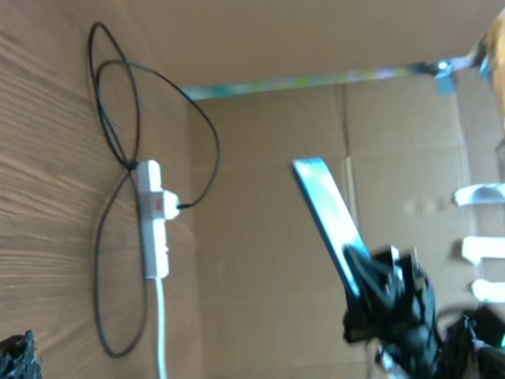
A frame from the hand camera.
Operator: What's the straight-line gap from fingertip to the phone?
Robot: 359 mm
